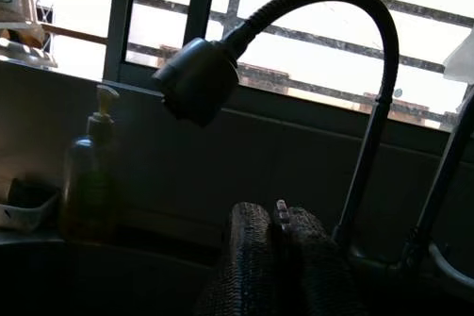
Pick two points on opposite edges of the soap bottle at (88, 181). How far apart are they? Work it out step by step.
True size: about 15.7 cm
Opposite edges: (88, 240), (90, 116)
Size in the image = sqrt((90 - 88)^2 + (240 - 116)^2) = 124 px
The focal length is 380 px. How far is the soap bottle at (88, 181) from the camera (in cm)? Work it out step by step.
Distance from the camera = focal length * true size / size in the image = 380 * 15.7 / 124 = 48.1 cm
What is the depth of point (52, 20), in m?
0.633
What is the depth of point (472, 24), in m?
0.577
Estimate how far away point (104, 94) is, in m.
0.484
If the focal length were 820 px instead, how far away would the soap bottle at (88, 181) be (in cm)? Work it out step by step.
Distance from the camera = focal length * true size / size in the image = 820 * 15.7 / 124 = 103.8 cm
